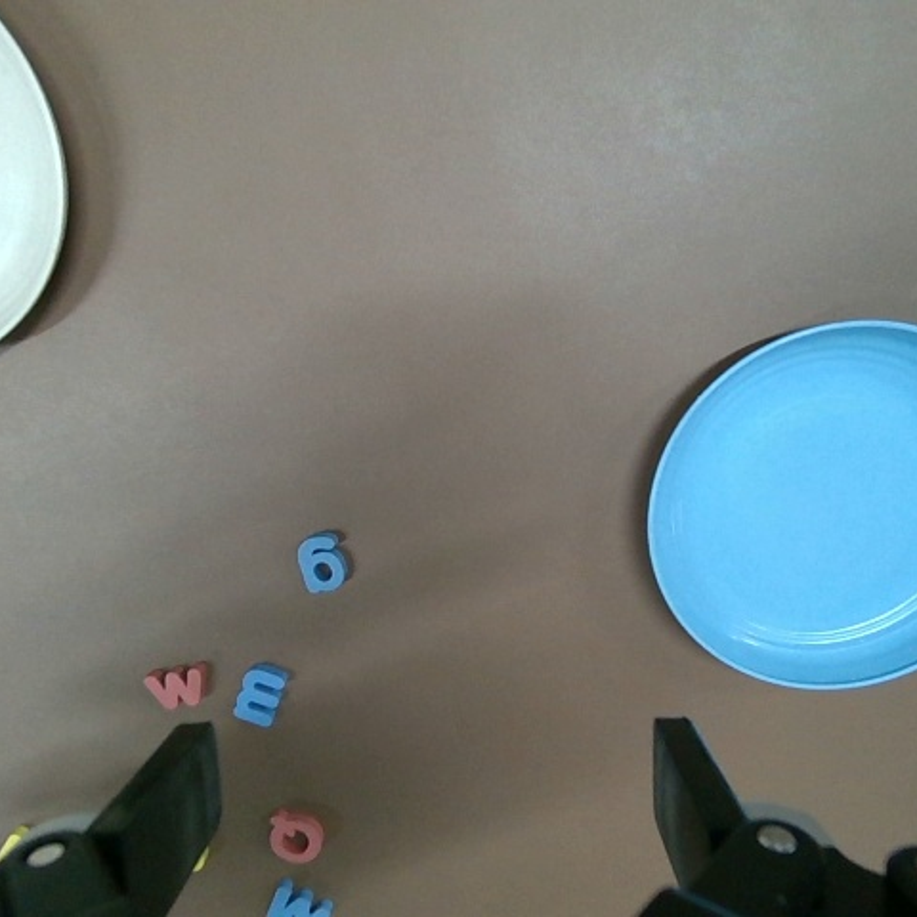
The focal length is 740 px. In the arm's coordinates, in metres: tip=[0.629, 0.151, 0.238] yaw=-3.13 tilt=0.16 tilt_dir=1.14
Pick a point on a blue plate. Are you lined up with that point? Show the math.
Blue plate: at (847, 503)
Spot straight below the gripper: (492, 455)
Error right in the image ≈ 0.189 m
Error up in the image ≈ -0.025 m
Image right, in the arm's axes = (cos(yaw), sin(yaw)) = (cos(-3.13), sin(-3.13)) = (-1.000, -0.012)
Image up, in the arm's axes = (-sin(yaw), cos(yaw)) = (0.012, -1.000)
Move = error right × image right + error up × image up = 0.189 × (-1.000, -0.012) + (-0.025) × (0.012, -1.000) = (-0.189, 0.023) m
Target = tip + move = (0.629, 0.151) + (-0.189, 0.023) = (0.440, 0.174) m
Distance to move = √((-0.189)² + 0.023²) = 0.190 m
Lined up (within 0.02 m)? 0.190 ≥ 0.02, so no
